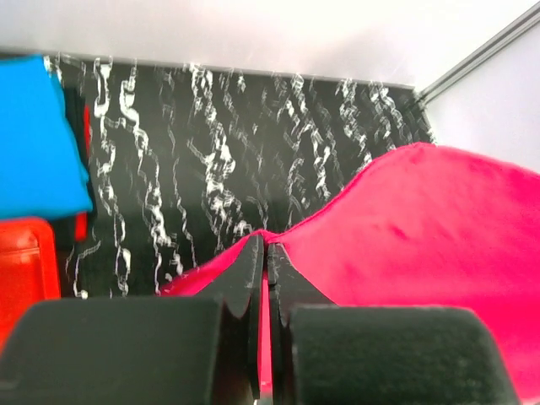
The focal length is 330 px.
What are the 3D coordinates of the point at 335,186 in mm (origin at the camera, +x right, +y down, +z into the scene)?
(128, -39, 658)

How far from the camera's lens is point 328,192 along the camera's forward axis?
0.65 meters

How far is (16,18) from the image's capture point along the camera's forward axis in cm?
44.4

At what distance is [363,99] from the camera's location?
2.560 feet

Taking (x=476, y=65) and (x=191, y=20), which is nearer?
(x=191, y=20)

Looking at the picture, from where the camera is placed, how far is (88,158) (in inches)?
18.56

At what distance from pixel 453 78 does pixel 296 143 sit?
50.2 centimetres

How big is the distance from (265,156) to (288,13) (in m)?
0.24

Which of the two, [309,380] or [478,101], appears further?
[478,101]

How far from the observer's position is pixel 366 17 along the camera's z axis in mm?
592

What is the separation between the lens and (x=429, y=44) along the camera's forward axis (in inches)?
28.12

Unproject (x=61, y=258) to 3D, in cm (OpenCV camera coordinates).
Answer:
(-27.6, 7.0, 42.8)

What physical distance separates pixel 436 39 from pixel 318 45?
0.28 metres

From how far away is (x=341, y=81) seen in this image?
0.77 m

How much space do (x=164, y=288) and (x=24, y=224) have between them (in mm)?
189

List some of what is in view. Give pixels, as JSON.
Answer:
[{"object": "cloth", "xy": [422, 228]}]

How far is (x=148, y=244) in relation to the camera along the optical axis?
0.48 m

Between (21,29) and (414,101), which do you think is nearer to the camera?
(21,29)
